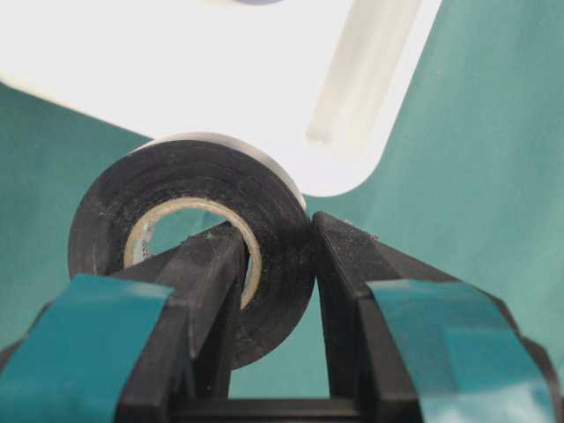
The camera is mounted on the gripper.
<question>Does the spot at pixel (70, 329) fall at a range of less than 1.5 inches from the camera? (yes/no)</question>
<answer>no</answer>
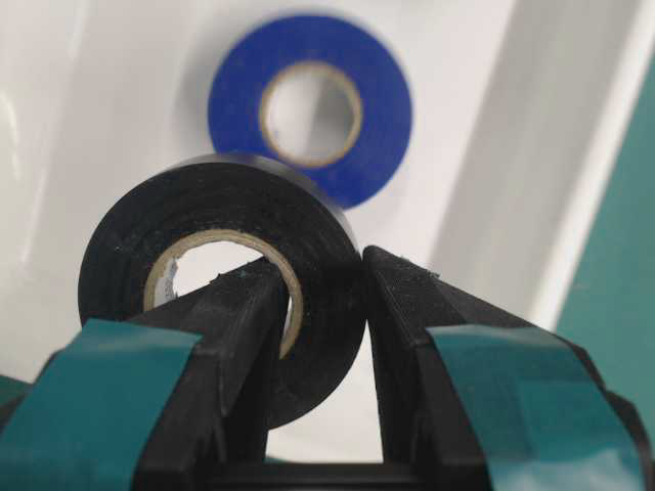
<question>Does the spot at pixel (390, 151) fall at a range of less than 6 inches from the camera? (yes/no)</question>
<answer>no</answer>
